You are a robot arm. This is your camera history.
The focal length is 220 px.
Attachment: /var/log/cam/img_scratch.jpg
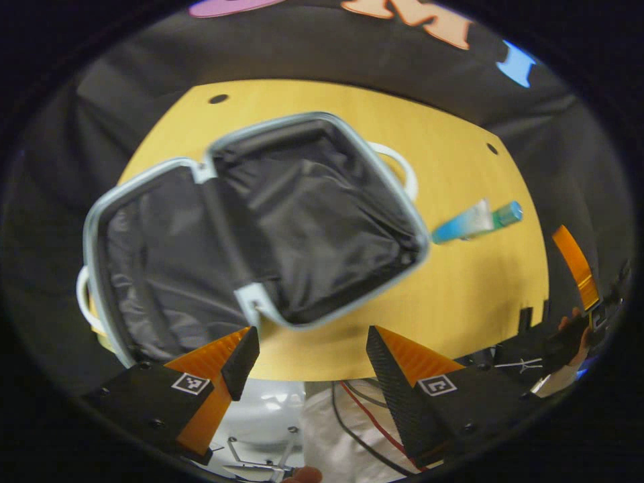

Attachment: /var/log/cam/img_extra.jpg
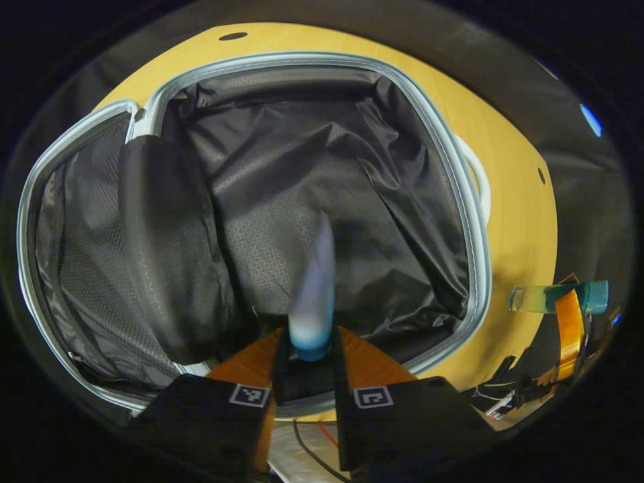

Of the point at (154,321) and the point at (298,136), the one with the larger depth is the point at (298,136).
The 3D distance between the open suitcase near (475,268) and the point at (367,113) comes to 196 mm.
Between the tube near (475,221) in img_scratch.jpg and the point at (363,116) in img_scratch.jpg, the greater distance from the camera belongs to the point at (363,116) in img_scratch.jpg.
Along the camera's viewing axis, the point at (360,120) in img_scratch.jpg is 408 mm out.
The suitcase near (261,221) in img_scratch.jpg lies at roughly 290 mm from the camera.
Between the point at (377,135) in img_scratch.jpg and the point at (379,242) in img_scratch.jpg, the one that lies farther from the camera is the point at (377,135) in img_scratch.jpg.
